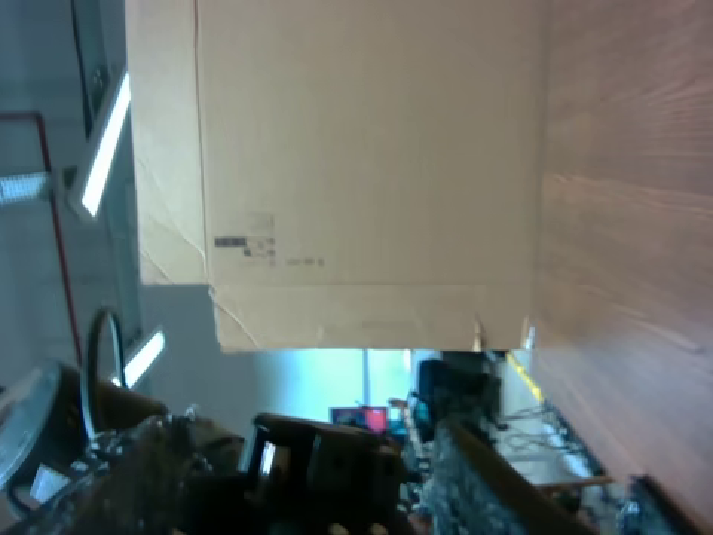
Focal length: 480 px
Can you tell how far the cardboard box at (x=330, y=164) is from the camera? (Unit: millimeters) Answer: It's about 909 millimeters away.
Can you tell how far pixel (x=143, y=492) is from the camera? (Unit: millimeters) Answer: It's about 70 millimeters away.
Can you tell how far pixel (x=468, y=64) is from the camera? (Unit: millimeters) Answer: It's about 911 millimeters away.
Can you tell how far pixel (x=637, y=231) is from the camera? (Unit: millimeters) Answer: It's about 634 millimeters away.
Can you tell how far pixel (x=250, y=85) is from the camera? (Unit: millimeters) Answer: It's about 880 millimeters away.
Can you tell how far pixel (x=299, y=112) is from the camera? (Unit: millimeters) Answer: It's about 892 millimeters away.
